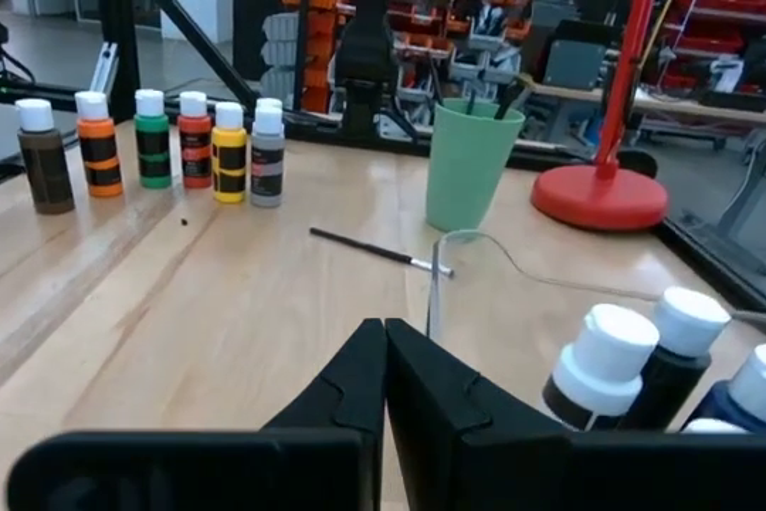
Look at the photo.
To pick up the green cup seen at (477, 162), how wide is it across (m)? 0.070m
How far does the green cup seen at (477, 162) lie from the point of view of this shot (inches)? 17.3in
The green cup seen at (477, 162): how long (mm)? 134mm
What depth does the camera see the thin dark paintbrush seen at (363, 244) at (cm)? 43.9cm
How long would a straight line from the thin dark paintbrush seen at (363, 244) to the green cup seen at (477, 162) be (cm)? 13.4cm
